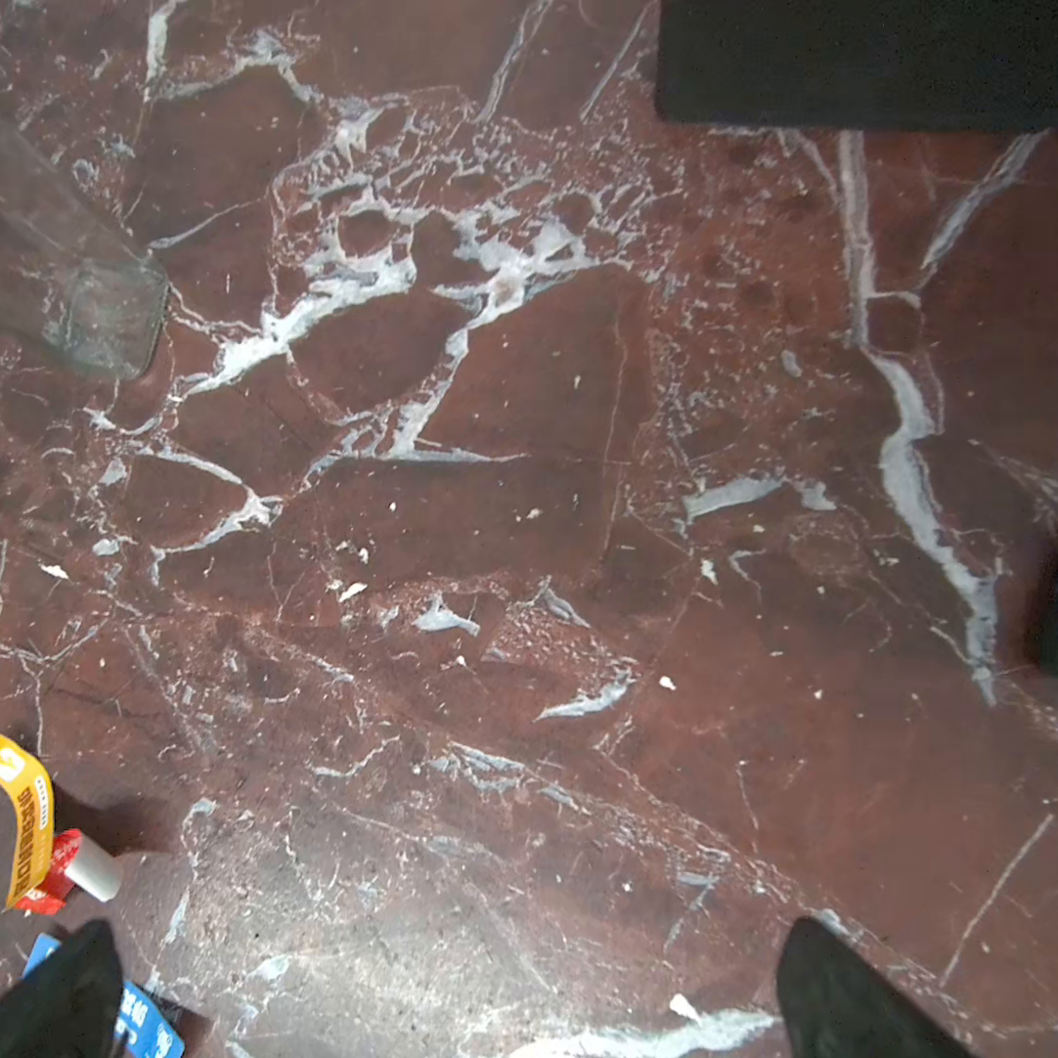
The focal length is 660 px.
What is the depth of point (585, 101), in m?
0.269
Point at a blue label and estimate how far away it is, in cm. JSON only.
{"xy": [157, 1048], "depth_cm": 25.6}
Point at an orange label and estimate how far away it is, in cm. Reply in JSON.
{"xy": [0, 760], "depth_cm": 28.9}
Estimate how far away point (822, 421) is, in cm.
23.5
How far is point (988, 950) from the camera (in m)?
0.206
